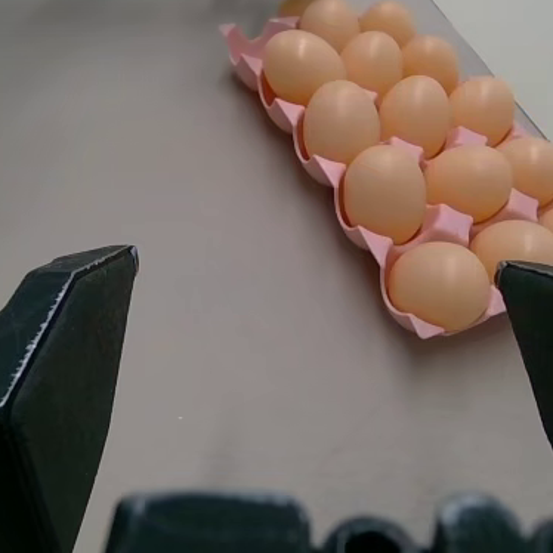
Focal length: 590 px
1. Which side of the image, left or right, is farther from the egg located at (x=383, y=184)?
left
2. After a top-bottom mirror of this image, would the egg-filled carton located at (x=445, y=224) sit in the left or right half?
right
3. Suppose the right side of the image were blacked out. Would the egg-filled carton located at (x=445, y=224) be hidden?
yes
